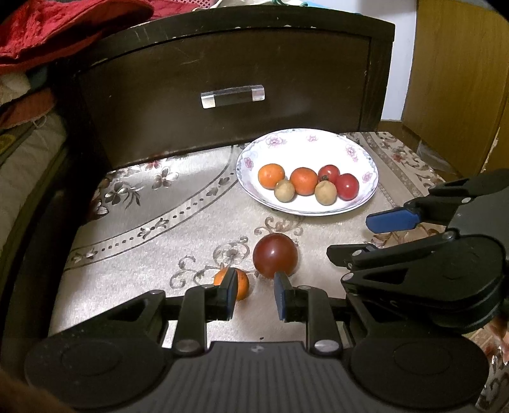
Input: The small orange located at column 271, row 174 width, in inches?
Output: about 1.3 inches
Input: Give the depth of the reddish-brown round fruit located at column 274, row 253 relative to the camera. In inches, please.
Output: about 7.9 inches
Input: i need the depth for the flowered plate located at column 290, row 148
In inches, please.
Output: about 13.6 inches
